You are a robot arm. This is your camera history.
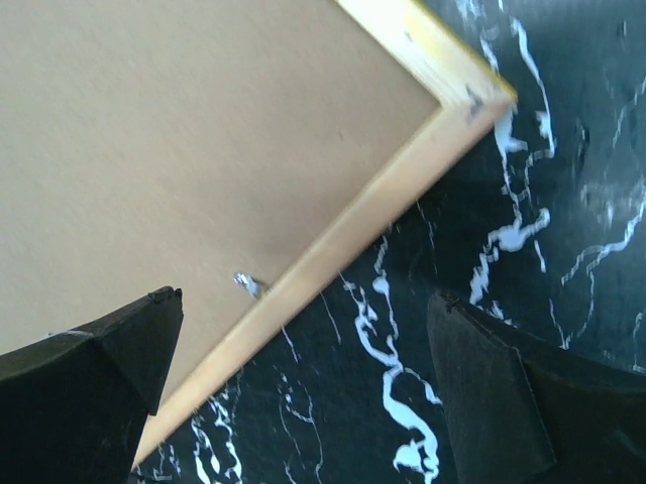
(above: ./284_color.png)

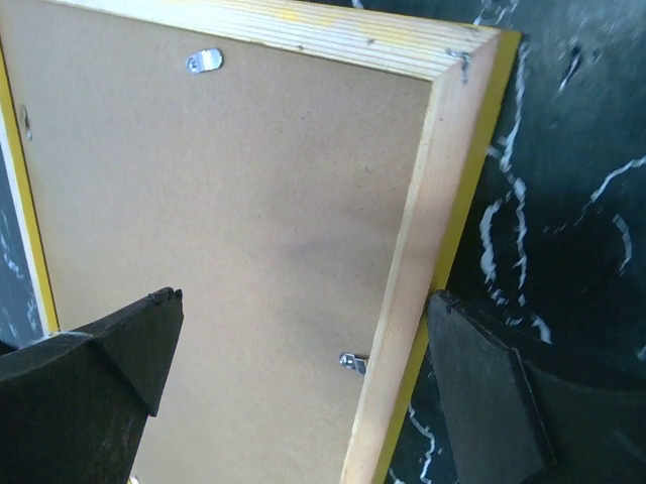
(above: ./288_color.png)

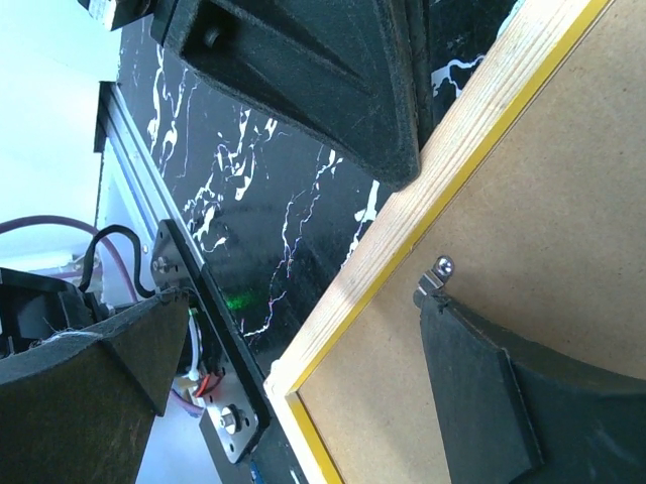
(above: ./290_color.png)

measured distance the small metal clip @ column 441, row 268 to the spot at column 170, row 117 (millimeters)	282
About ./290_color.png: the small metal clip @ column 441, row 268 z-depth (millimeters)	148
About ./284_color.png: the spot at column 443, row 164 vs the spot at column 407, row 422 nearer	spot at column 443, row 164
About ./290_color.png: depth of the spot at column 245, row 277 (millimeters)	281
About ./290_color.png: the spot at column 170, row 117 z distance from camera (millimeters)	351
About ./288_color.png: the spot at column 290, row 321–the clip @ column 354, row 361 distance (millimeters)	38
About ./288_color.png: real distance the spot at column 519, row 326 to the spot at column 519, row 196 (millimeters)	45
